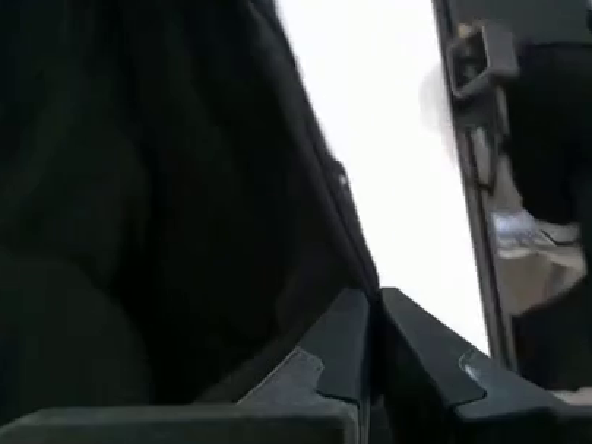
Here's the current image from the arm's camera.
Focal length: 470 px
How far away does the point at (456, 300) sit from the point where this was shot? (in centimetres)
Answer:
Somewhere near 33.7 cm.
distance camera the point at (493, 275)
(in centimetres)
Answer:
That's 35.1 cm.
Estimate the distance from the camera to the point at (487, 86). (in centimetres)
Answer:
I'd estimate 35.4 cm.
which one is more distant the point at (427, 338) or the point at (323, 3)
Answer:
the point at (323, 3)
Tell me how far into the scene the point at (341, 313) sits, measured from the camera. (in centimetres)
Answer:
Approximately 8.9 cm.
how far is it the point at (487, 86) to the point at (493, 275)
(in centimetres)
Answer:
Around 14.5 cm.
